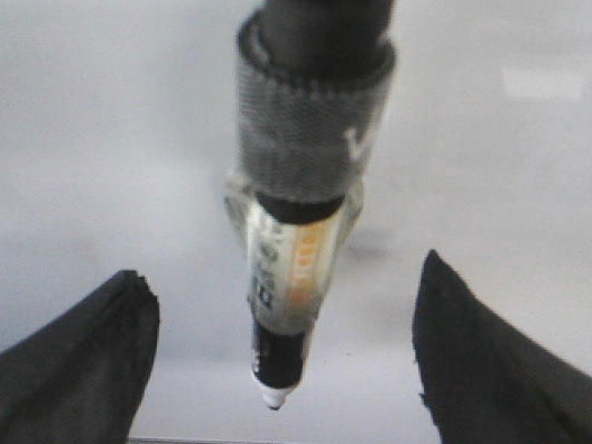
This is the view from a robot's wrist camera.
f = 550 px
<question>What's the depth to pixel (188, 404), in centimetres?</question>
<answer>24.1 cm</answer>
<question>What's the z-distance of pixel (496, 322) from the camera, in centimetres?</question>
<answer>8.7 cm</answer>
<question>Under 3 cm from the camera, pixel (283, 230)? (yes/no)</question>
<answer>no</answer>
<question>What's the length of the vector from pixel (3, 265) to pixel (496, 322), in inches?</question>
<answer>5.1 in</answer>
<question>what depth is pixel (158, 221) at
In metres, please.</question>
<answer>0.138 m</answer>
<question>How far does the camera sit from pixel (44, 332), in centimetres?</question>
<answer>9.2 cm</answer>
